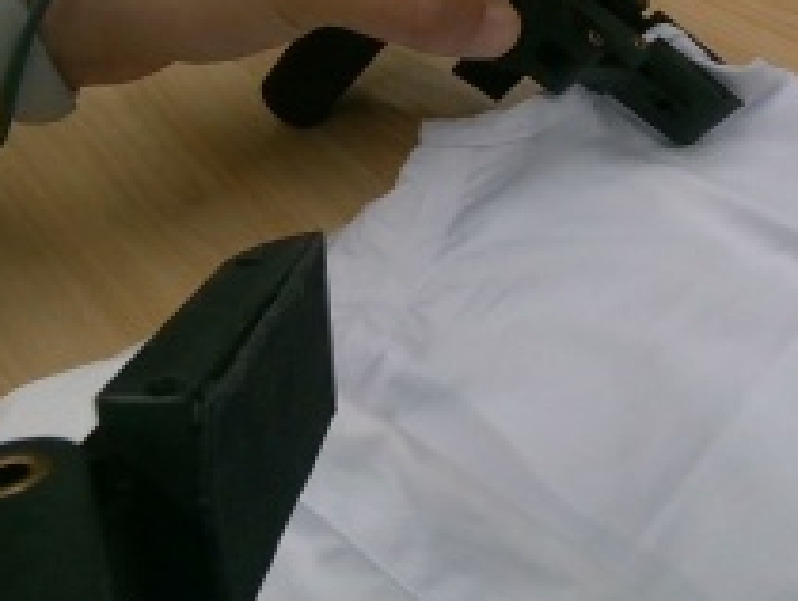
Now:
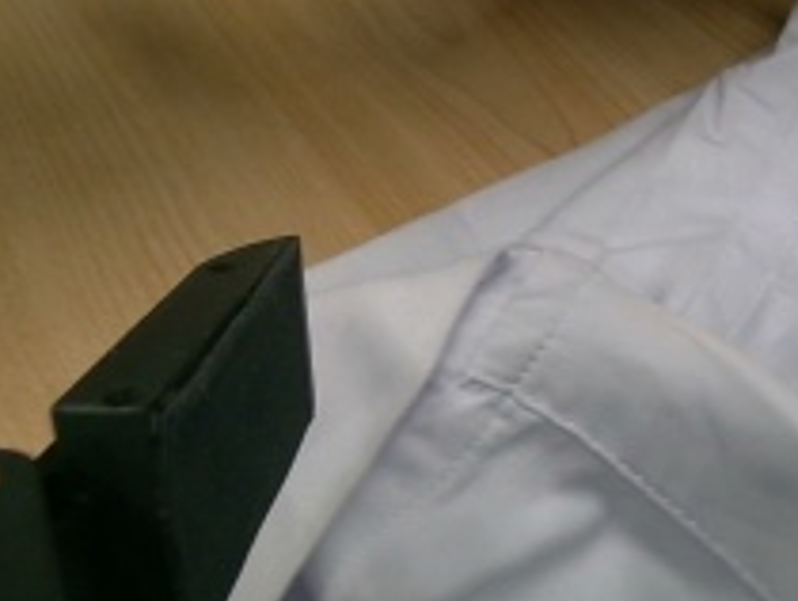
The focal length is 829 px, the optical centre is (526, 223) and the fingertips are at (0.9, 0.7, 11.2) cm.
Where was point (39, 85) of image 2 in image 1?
out of view
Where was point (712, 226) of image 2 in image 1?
[353, 311]
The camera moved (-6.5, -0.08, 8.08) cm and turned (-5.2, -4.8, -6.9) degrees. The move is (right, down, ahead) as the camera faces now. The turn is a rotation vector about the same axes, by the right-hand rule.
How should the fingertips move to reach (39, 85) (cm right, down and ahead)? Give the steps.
Same point in image 1: out of view, so can't triangulate
Estimated depth ≈ 18.8 cm
Right of the camera = (x - centre x) · depth / focal length = (39 - 526) · 18.8 / 829 = -11.0 cm
Down from the camera = (y - centre y) · depth / focal length = (85 - 223) · 18.8 / 829 = -3.1 cm
From the fingertips = (right, down, depth) - fingertips = (-11.0, -3.1, 18.8) - (0.9, 0.7, 11.2) = (-11.9, -3.8, 7.6) cm
Is that point where the fingertips would close? no
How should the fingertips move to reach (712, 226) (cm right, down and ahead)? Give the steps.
Same point in image 1: (353, 311)
Lens distortion: small
Without the rotation = (353, 311) rotated by (5.2, 4.8, 6.9) degrees = (420, 218)
Parallax in x = 420 - 712 = -292 px
Pixels from centre = 420 - 526 = -106 px
Depth = (focal length · move right - pixels from centre · move ahead) / parallax = (829 · (-6.5) - (-106) · 8.08) / (-292) = (-5388.5 - (-856.48)) / (-292) = -4532.02 / (-292) = 15.5 cm
Right of the camera = (x - centre x) · depth / focal length = (712 - 526) · 15.5 / 829 = 3.5 cm
Down from the camera = (y - centre y) · depth / focal length = (226 - 223) · 15.5 / 829 = 0.1 cm
From the fingertips = (right, down, depth) - fingertips = (3.5, 0.1, 15.5) - (0.9, 0.7, 11.2) = (2.6, -0.6, 4.3) cm
Is that point where the fingertips would close? no
